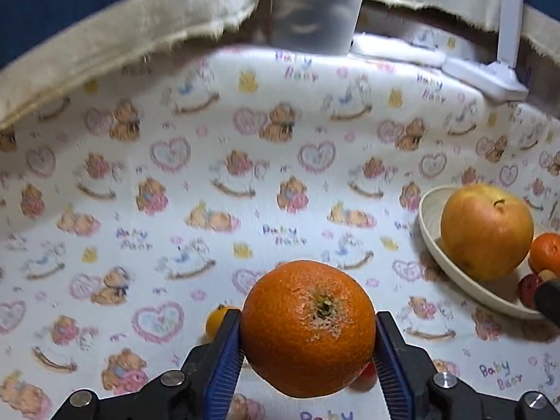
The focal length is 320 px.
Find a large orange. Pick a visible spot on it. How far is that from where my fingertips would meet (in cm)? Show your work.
Where the fingertips would meet: pixel (304, 318), depth ≈ 13.1 cm
Large orange: pixel (308, 325), depth ≈ 9.5 cm
Forward = object depth - fingertip depth = 9.5 - 13.1 = -3.6 cm
Right of the fingertips ≈ 0.1 cm
Down from the fingertips ≈ -0.7 cm
Distance = sqrt(forward^2 + right^2 + down^2) = sqrt((-3.6)^2 + 0.1^2 + (-0.7)^2) = 3.7 cm
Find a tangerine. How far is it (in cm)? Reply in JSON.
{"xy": [549, 252], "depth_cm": 26.2}
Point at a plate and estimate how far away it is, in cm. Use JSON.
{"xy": [496, 299], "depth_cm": 21.1}
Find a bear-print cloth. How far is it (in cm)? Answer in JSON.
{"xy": [70, 252], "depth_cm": 22.2}
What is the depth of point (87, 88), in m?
0.196
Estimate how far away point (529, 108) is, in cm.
30.9
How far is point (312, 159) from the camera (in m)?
0.292
